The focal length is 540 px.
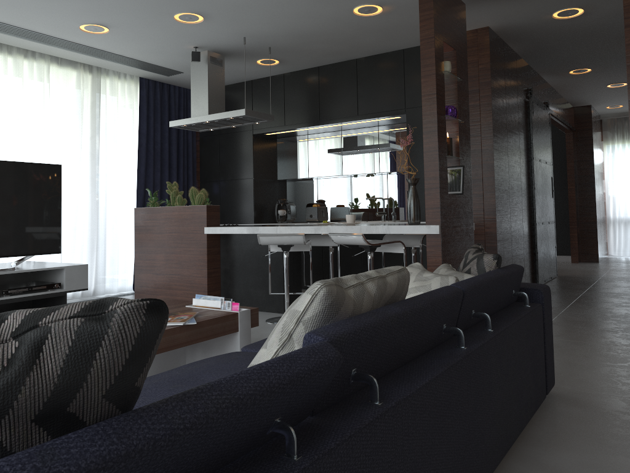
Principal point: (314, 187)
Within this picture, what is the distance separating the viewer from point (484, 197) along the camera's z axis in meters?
4.98

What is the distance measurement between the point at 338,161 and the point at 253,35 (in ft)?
6.65

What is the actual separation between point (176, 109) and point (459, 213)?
4248 mm

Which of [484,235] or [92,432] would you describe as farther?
[484,235]

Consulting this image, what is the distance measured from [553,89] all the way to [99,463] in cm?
799

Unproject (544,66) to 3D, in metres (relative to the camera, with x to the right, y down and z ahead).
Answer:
(2.73, -1.44, 6.45)

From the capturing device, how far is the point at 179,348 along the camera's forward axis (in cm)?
304

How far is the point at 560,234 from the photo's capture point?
9.03 metres

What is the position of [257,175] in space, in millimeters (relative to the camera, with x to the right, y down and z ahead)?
(-717, -151, 6770)

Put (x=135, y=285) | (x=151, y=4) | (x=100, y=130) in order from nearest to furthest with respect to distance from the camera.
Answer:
(x=151, y=4), (x=135, y=285), (x=100, y=130)

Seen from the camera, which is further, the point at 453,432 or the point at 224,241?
the point at 224,241

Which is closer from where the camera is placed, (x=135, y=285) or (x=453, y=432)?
(x=453, y=432)

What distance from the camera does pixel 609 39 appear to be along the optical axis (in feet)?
18.0

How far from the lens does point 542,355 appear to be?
234cm

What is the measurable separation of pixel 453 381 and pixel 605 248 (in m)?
9.43

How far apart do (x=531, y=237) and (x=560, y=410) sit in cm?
400

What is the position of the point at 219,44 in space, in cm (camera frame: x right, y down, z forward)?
(-95, -142, 537)

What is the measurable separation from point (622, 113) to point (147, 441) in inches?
422

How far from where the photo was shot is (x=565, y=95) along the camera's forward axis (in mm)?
8059

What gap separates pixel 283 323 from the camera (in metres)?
1.26

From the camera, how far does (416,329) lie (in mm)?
1441

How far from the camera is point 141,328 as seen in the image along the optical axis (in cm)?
66

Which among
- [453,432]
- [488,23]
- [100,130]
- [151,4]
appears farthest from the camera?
[100,130]
